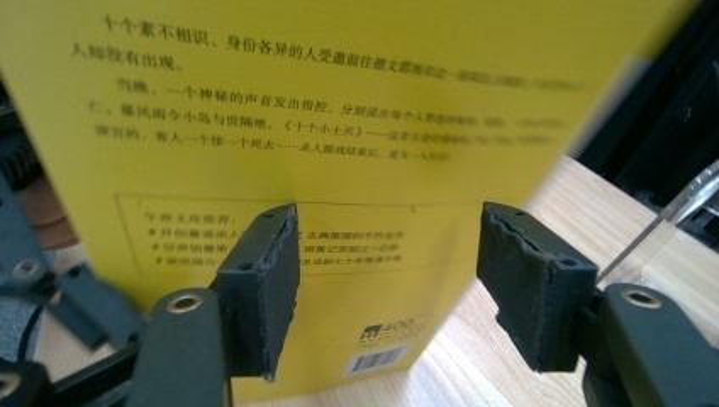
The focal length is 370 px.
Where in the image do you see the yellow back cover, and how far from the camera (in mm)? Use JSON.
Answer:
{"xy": [339, 126], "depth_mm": 99}

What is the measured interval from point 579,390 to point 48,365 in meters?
0.315

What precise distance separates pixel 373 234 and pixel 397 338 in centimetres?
8.7

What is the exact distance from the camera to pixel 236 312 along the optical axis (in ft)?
0.223

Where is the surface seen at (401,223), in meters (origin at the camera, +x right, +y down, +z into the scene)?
(0.015, 0.007, 0.132)

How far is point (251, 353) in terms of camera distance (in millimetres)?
71

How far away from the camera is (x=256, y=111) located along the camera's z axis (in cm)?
9.0

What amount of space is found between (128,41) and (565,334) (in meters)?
0.105

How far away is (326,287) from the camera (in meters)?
0.145

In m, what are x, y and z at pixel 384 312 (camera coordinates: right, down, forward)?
(0.012, 0.051, 0.172)

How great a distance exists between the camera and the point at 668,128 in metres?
1.281

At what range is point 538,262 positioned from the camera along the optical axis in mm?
73

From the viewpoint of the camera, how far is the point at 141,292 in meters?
0.120

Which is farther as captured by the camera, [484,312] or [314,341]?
[484,312]

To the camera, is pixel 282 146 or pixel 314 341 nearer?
pixel 282 146

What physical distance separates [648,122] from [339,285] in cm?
160.9

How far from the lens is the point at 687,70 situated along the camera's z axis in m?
1.218

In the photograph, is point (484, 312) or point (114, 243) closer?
point (114, 243)
